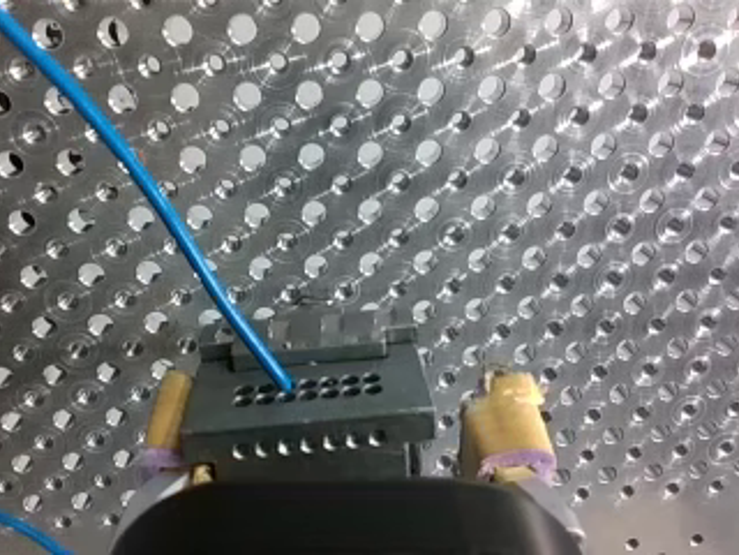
Question: Quick one: how much further out is the point at (638, 526) than the point at (726, 262), in centimeters? No need to be exact. Number only.
Answer: 5

Question: Quick one: how much further out is the point at (45, 498) than the point at (208, 179), in centimeters? No need to be exact. Number only.
Answer: 4

Question: Guess how far the point at (536, 311) is from the lens. Report lengths in centimeters. No need to be exact. Number only.
Answer: 27

Question: distance from camera to the point at (232, 211), in centimeters? No need to be exact. Number only.
Answer: 24

Question: How much distance separates the camera from the point at (525, 109), in centimeters? No need to be exact. Number only.
Answer: 24

